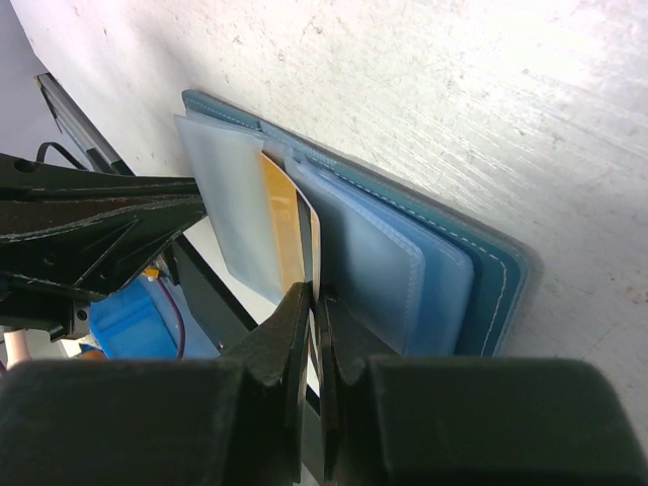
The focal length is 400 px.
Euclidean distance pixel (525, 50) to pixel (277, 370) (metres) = 0.069
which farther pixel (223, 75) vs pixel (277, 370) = pixel (223, 75)
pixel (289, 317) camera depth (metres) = 0.105
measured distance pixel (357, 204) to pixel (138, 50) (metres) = 0.170
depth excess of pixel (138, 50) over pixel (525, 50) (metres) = 0.142
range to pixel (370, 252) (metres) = 0.115
